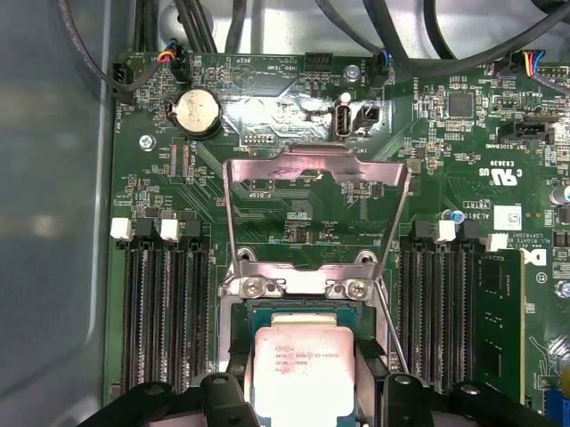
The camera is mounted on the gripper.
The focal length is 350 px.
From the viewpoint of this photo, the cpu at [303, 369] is 0.146 m away.
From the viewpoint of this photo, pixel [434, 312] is 0.160 m away.
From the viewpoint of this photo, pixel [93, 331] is 0.154 m away.
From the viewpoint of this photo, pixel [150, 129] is 0.165 m away.
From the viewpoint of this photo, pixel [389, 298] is 0.161 m away.
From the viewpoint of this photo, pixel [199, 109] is 0.159 m away.
